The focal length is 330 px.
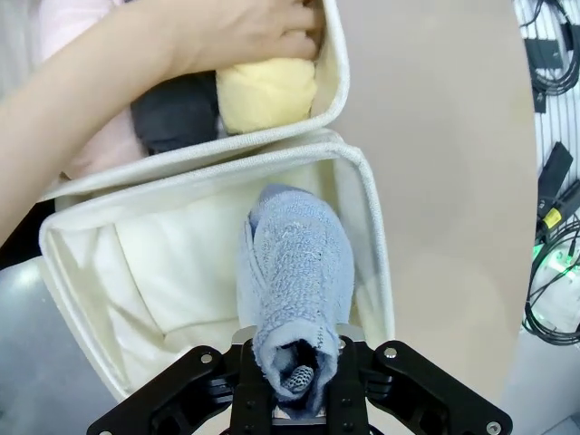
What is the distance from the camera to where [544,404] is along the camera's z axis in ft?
5.350

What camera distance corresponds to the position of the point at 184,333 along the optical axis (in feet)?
1.226

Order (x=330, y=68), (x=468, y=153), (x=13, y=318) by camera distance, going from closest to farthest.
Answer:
(x=330, y=68), (x=468, y=153), (x=13, y=318)

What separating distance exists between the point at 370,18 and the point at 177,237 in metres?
0.314

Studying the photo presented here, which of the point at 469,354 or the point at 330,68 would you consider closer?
the point at 330,68

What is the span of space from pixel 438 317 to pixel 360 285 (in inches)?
8.50

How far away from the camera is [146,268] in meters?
0.357

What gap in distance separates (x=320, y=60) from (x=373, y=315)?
214 mm

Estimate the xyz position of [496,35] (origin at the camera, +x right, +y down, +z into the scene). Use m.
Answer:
(0.249, -0.223, 0.293)

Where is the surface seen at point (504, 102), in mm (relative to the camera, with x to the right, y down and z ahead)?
(262, -144, 320)

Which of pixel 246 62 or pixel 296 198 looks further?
pixel 246 62

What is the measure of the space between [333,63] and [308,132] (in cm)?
4.8

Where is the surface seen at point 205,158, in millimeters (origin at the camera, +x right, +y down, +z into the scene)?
(-53, -40, 201)

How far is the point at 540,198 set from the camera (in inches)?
19.81

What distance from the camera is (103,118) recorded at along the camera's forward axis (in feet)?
0.584

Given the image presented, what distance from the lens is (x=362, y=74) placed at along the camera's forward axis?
30.8cm

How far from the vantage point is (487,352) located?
1.475 ft

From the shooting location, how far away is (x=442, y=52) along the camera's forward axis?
0.301 m

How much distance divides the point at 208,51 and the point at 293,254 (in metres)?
0.150

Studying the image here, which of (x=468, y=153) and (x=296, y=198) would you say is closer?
(x=296, y=198)

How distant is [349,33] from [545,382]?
7.971 ft

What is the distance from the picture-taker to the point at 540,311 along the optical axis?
54.0 cm

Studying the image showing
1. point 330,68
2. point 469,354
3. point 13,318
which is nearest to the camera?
point 330,68
